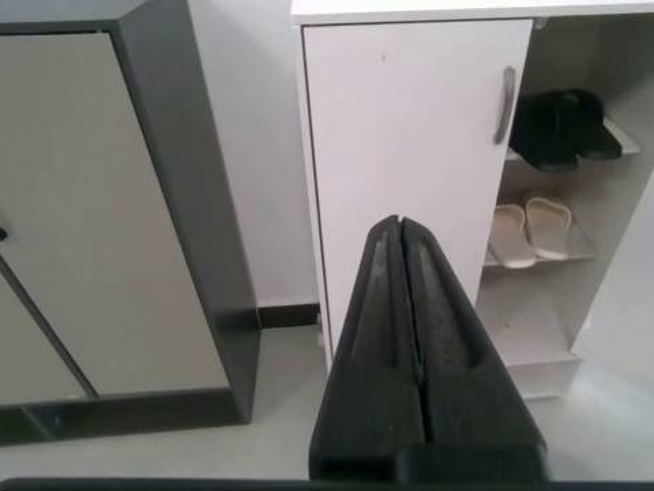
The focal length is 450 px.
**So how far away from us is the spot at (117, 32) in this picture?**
about 42.1 cm

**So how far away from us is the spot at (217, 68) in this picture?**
about 68.5 cm

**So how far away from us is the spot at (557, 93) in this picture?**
about 64.5 cm

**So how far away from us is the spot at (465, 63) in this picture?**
about 43.8 cm

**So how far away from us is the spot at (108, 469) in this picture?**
about 79.5 cm

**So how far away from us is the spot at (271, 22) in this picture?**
about 64.5 cm

